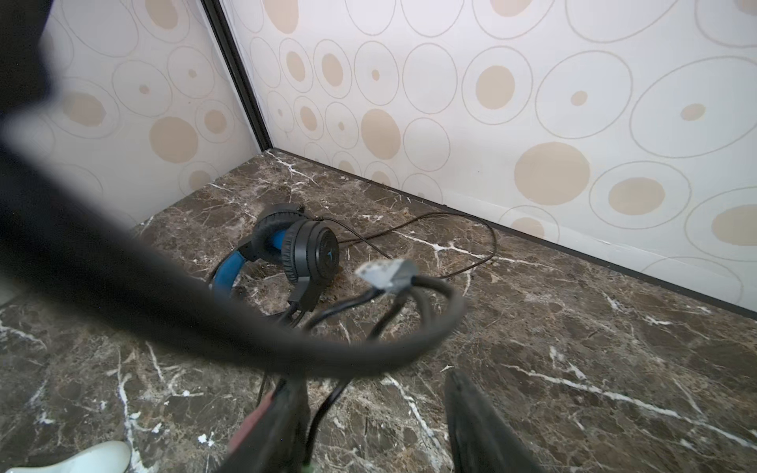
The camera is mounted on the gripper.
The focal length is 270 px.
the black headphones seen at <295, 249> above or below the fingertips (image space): above
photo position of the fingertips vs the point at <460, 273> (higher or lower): lower
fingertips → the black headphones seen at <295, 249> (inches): 12.0
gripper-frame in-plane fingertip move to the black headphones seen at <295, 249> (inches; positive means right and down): (-4.4, 4.0)
